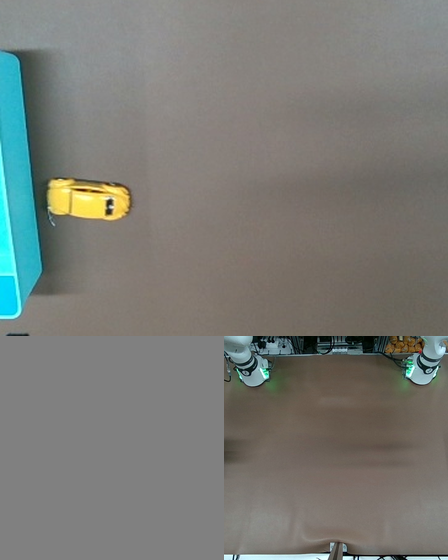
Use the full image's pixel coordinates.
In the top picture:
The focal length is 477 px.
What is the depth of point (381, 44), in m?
0.582
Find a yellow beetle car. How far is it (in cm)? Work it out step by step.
Position in the image: (88, 201)
Endpoints: (47, 195), (130, 204)
Apparent size = √((130 − 47)² + (204 − 195)²) = 83 px
Real size ≈ 10.7 cm
Distance from the camera = focal length × real size / apparent size = 477 × 10.7 / 83 = 61.5 cm
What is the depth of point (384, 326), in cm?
67.1
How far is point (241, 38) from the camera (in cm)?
58.4
